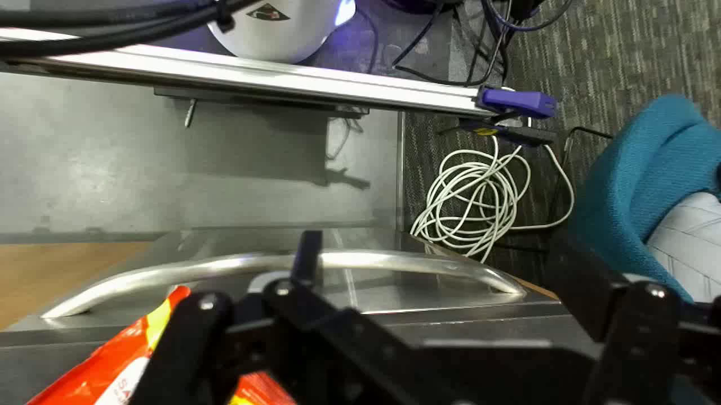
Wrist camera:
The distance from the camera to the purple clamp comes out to 0.48 m.
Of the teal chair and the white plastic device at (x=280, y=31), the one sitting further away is the teal chair.
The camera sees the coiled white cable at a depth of 1.43 m.
